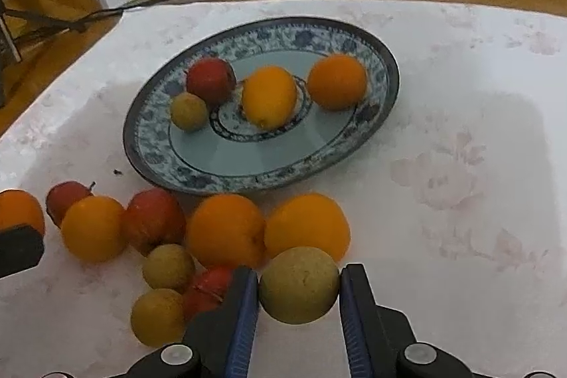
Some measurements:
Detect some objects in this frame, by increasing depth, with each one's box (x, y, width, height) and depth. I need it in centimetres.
red apple: [182, 287, 39, 38]; 14.8 cm
red apple: [191, 266, 43, 38]; 15.1 cm
red apple: [127, 188, 59, 67]; 18.0 cm
red apple: [45, 181, 47, 47]; 20.1 cm
blue patterned plate: [123, 17, 276, 178]; 23.1 cm
red apple: [186, 58, 50, 49]; 24.7 cm

